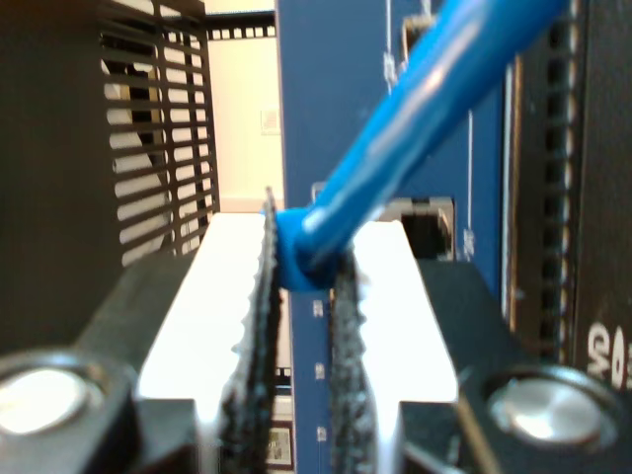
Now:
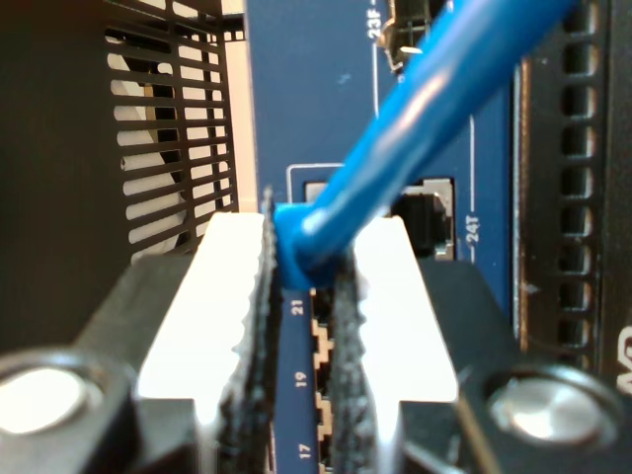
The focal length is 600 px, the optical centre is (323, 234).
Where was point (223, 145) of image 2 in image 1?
[205, 146]
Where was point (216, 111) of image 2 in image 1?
[199, 112]
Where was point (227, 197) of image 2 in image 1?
[209, 197]
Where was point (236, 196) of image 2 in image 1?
[217, 196]
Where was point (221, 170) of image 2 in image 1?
[203, 171]
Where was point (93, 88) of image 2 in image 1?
[87, 92]
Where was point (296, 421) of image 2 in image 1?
[312, 407]
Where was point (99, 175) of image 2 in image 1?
[92, 176]
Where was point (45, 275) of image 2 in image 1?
[42, 273]
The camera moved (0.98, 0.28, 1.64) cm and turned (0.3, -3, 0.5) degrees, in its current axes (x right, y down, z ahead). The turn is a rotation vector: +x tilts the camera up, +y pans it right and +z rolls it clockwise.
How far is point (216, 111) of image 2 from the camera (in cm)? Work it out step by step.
In image 1: (199, 112)
Lens distortion: small
Without the rotation = (199, 112) rotated by (-0.3, 3, -0.5) degrees = (231, 117)
Shift in x = 231 − 216 = 15 px
Pixels from centre = 231 − 323 = -92 px
Depth = (focal length × move right − pixels from centre × move ahead) / shift = (600 × 0.98 − (-92) × 1.64) / 15 = (588 − (-150.88)) / 15 = 738.88 / 15 = 49.3 cm
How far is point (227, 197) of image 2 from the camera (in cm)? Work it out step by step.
In image 1: (209, 197)
Lens distortion: small
Without the rotation = (209, 197) rotated by (-0.3, 3, -0.5) degrees = (241, 201)
Shift in x = 241 − 227 = 14 px
Pixels from centre = 241 − 323 = -82 px
Depth = (focal length × move right − pixels from centre × move ahead) / shift = (600 × 0.98 − (-82) × 1.64) / 14 = (588 − (-134.48)) / 14 = 722.48 / 14 = 51.6 cm
